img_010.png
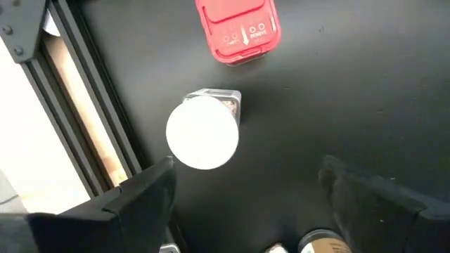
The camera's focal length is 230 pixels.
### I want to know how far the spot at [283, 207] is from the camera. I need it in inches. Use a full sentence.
The spot at [283, 207] is at a depth of 10.9 inches.

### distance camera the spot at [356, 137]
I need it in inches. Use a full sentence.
The camera sees the spot at [356, 137] at a depth of 9.9 inches.

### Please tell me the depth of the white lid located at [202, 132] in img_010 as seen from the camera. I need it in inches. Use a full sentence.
The depth of the white lid located at [202, 132] in img_010 is 5.6 inches.

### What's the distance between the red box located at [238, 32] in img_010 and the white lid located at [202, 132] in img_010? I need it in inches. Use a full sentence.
The red box located at [238, 32] in img_010 and the white lid located at [202, 132] in img_010 are 3.0 inches apart.

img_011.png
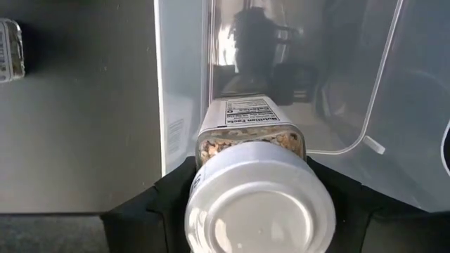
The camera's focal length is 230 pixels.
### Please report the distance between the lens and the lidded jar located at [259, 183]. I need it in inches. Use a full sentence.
The lidded jar located at [259, 183] appears at a camera distance of 2.4 inches.

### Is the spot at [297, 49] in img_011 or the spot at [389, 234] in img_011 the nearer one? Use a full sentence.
Of the spot at [297, 49] in img_011 and the spot at [389, 234] in img_011, the one in front from the camera's view is the spot at [389, 234] in img_011.

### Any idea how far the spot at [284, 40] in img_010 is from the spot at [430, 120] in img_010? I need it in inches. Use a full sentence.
Measured in 3D, the distance from the spot at [284, 40] in img_010 to the spot at [430, 120] in img_010 is 7.1 inches.

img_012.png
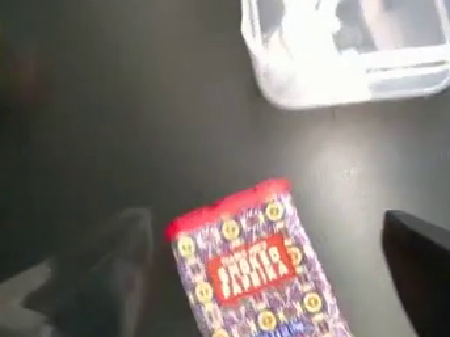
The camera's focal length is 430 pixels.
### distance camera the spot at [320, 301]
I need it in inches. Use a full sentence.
The depth of the spot at [320, 301] is 7.4 inches.

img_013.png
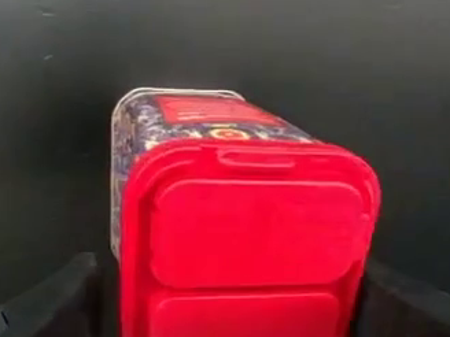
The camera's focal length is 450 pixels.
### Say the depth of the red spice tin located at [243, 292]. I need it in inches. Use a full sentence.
The range from the camera to the red spice tin located at [243, 292] is 3.4 inches.

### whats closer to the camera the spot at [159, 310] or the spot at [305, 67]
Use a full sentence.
In the comparison between the spot at [159, 310] and the spot at [305, 67], the closer to the camera is the spot at [159, 310].

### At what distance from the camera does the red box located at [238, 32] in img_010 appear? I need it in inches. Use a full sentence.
Looking through the camera, the red box located at [238, 32] in img_010 is about 6.3 inches away.

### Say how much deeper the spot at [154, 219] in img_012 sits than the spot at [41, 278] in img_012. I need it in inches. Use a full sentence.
The extra depth of the spot at [154, 219] in img_012 over the spot at [41, 278] in img_012 is 7.1 inches.

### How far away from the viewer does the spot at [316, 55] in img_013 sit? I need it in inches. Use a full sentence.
The spot at [316, 55] in img_013 has a depth from the camera of 6.3 inches.

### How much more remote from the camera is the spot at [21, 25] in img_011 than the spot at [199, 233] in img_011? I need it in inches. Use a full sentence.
The range offset of the spot at [21, 25] in img_011 beyond the spot at [199, 233] in img_011 is 3.9 inches.

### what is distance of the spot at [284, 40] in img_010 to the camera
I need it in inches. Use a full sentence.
The depth of the spot at [284, 40] in img_010 is 9.3 inches.

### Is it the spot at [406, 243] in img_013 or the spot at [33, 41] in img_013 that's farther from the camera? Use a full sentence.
Checking the spot at [406, 243] in img_013 against the spot at [33, 41] in img_013, the farther from the camera turns out to be the spot at [406, 243] in img_013.

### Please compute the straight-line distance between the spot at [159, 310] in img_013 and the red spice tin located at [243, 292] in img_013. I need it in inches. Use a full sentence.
In the real scene, the spot at [159, 310] in img_013 and the red spice tin located at [243, 292] in img_013 are separated by 0.6 inches, point to point.

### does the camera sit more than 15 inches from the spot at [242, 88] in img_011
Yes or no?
no

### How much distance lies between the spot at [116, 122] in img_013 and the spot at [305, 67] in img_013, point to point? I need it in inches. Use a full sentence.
The vector from the spot at [116, 122] in img_013 to the spot at [305, 67] in img_013 has a length of 2.7 inches.

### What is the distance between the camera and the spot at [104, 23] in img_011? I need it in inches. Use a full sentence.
In camera coordinates, the spot at [104, 23] in img_011 has a depth of 6.3 inches.

